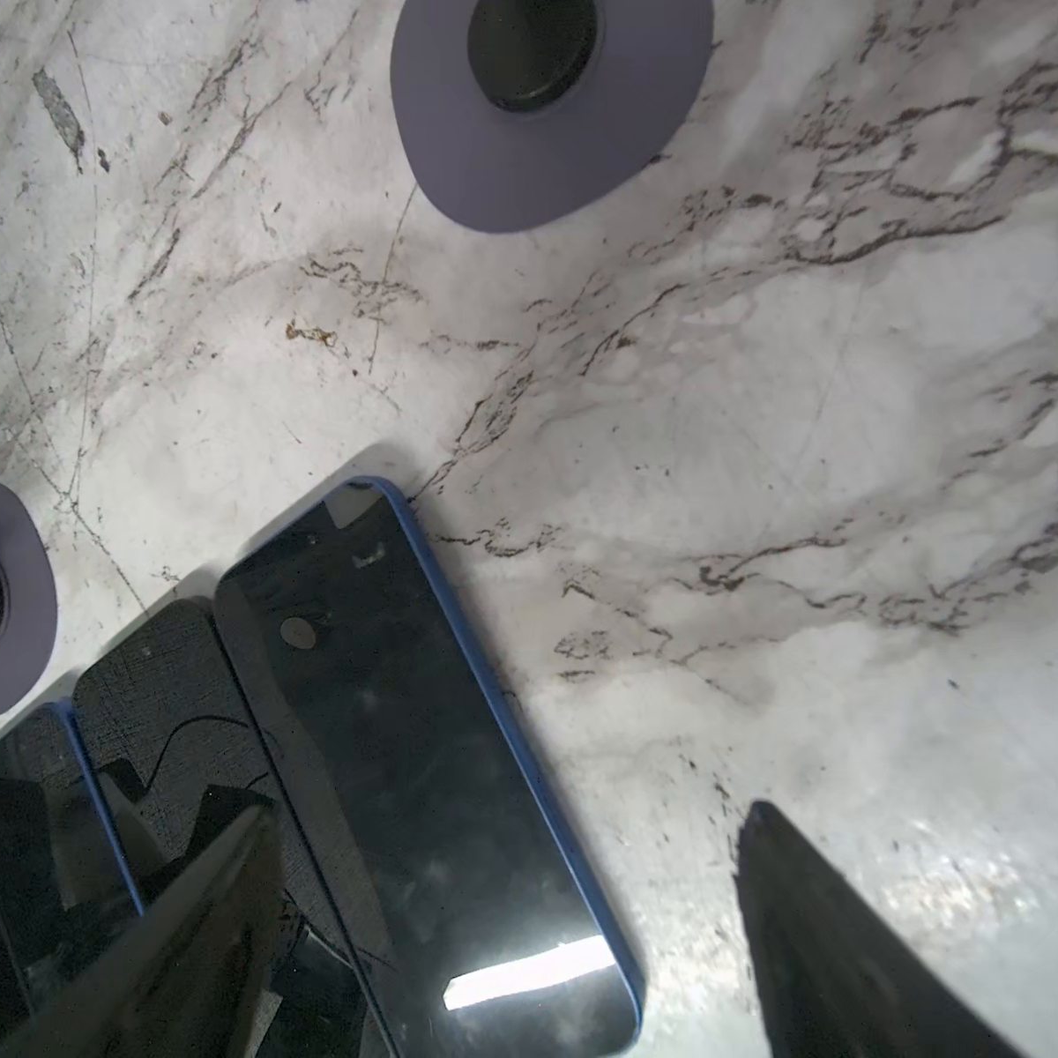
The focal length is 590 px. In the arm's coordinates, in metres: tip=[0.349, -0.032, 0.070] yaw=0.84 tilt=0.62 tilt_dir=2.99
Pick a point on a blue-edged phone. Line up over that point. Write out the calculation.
Blue-edged phone: at (496, 960)
Going straight down, the gripper lands at: (576, 730)
Offset right in the picture ≈ -0.018 m
Offset up in the picture ≈ -0.053 m
Picture right, in the arm's axes = (cos(yaw), sin(yaw)) = (cos(0.84), sin(0.84)) = (0.667, 0.745)
Picture up, in the arm's axes = (-sin(yaw), cos(yaw)) = (-0.745, 0.667)
Move = offset right × picture right + offset up × picture up = -0.018 × (0.667, 0.745) + (-0.053) × (-0.745, 0.667) = (0.027, -0.049) m
New position = tip + move = (0.349, -0.032) + (0.027, -0.049) = (0.376, -0.081) m
Distance to move = √(0.027² + (-0.049)²) = 0.056 m
Lined up before the move (within 0.02 m)? 0.056 ≥ 0.02, so no
